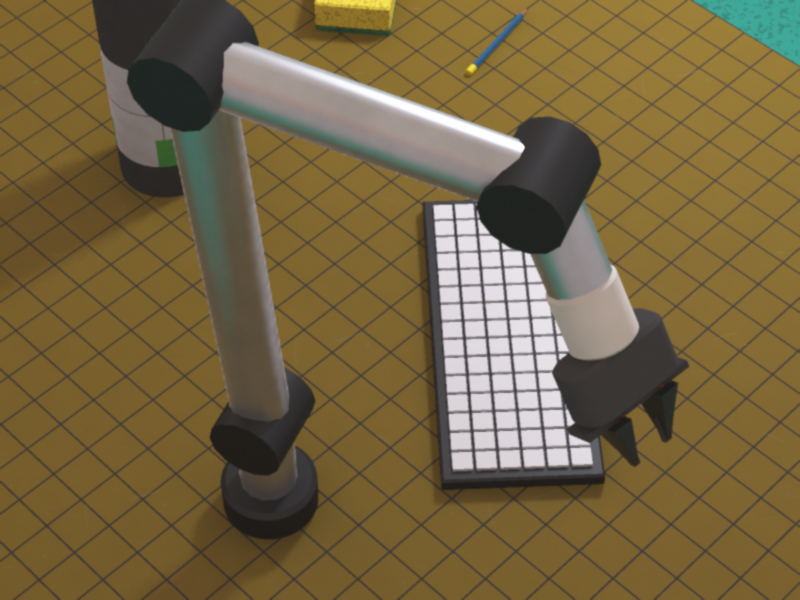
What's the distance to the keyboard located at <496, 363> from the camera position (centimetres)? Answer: 158
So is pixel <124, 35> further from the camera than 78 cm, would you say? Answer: yes
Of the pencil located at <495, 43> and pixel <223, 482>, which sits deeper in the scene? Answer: pencil located at <495, 43>
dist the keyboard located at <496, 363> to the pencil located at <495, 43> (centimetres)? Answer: 40
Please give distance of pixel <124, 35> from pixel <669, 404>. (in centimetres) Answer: 60
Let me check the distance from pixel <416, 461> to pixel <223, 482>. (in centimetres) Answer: 16
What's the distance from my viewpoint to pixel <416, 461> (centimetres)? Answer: 154
